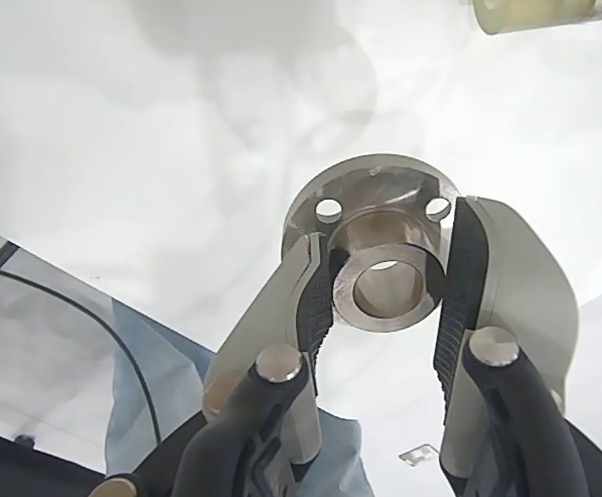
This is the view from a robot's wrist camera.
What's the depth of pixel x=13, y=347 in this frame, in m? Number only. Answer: 1.207
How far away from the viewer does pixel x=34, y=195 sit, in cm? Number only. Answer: 20.5
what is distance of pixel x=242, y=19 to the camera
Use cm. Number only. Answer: 16.7
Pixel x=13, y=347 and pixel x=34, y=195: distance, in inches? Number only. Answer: 45.6
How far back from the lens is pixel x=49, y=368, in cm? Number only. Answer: 127.5
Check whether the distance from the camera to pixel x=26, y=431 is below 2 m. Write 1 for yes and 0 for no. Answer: 1
